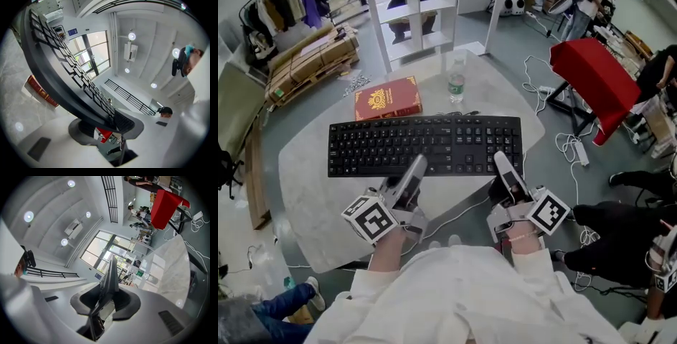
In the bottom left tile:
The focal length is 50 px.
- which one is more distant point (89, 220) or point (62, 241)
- point (89, 220)
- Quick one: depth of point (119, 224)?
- 3.04 meters
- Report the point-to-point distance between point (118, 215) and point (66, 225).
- 3.10 meters
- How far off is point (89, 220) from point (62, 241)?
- 2.09 meters
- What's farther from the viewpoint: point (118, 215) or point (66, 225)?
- point (118, 215)
